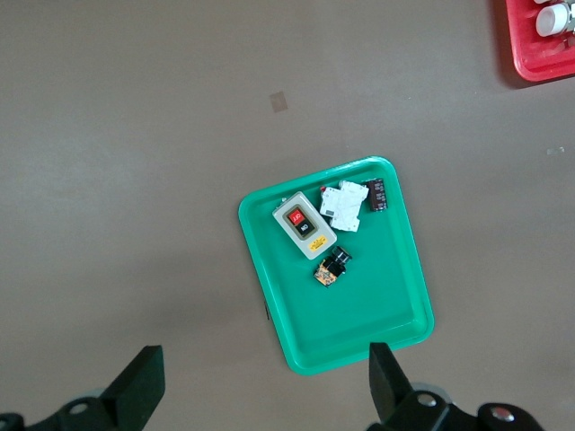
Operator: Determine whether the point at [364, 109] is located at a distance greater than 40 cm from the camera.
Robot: Yep.
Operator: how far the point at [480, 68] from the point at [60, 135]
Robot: 69.3 cm
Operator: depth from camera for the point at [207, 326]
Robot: Approximately 61.3 cm.
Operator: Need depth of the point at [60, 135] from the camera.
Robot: Looks like 56.2 cm.
